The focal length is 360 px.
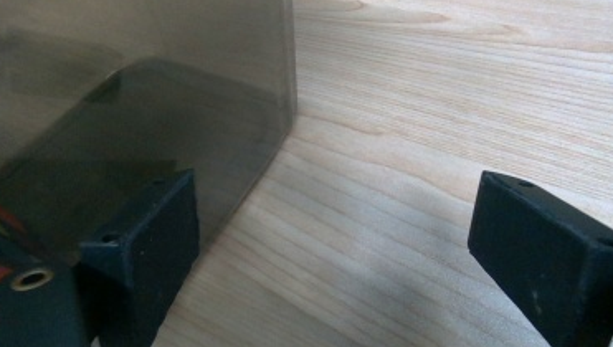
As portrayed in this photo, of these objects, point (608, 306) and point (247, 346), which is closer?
point (608, 306)

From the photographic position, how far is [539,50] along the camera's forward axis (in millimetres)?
180

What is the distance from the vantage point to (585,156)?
142 mm

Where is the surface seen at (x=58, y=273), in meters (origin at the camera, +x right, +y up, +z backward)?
(-0.043, -0.017, -0.061)

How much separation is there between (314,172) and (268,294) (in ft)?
0.18

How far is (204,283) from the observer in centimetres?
13.0

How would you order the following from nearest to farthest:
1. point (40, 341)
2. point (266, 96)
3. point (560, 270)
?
point (40, 341) < point (560, 270) < point (266, 96)

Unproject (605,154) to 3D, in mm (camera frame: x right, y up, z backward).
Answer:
(117, 7, -142)

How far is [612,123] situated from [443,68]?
72mm

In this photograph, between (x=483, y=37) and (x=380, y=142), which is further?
(x=483, y=37)

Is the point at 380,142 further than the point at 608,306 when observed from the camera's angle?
Yes

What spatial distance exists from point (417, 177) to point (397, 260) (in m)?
0.04

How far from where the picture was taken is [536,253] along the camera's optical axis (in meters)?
0.08

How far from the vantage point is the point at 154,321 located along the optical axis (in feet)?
0.24

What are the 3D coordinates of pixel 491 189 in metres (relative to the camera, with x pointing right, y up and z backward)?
(0.045, -0.004, -0.089)

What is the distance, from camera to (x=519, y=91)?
166 millimetres

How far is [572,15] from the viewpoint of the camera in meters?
0.19

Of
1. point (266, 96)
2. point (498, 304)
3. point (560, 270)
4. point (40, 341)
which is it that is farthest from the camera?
point (266, 96)

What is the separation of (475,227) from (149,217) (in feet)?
0.27

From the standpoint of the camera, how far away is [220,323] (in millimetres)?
122

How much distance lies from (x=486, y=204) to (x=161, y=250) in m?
0.08

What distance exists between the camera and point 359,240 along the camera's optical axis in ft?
0.44

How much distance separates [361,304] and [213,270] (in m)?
0.06
